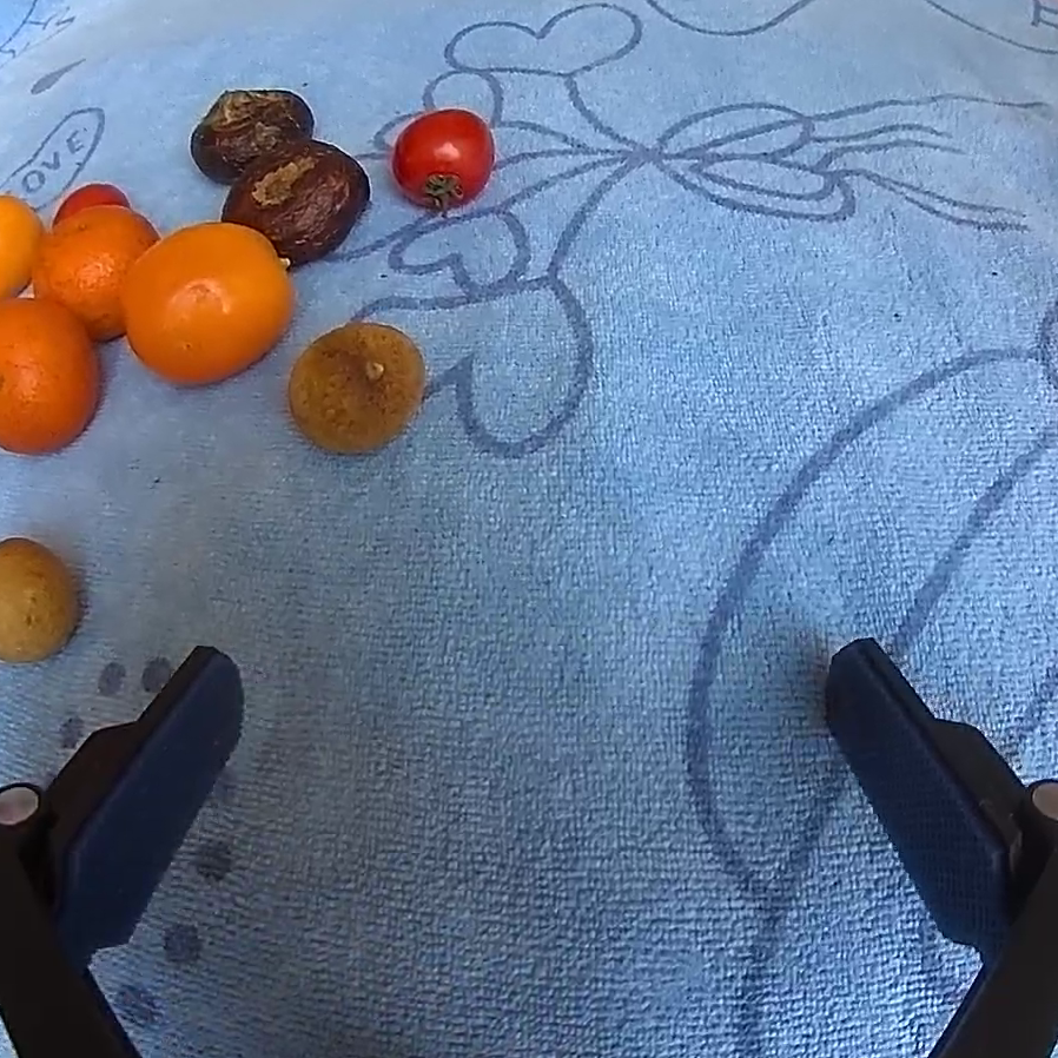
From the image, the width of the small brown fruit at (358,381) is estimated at 3 cm.
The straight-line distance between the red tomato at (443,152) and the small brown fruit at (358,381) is 8 cm.
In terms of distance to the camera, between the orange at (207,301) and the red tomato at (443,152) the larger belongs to the red tomato.
